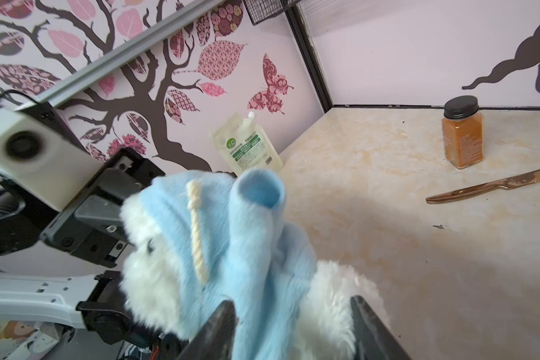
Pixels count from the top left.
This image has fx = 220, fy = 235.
Which would be the incorrect pick if the instruction was 'take the one on the left in this view', the teddy bear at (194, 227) or the spice jar? Answer: the spice jar
From the camera's view, would pushing the teddy bear on its right side make it slide toward the spice jar? Answer: no
If the arm drove the camera straight at either of the teddy bear or the spice jar at the same speed, which would leave less time to stop before impact? Answer: the teddy bear
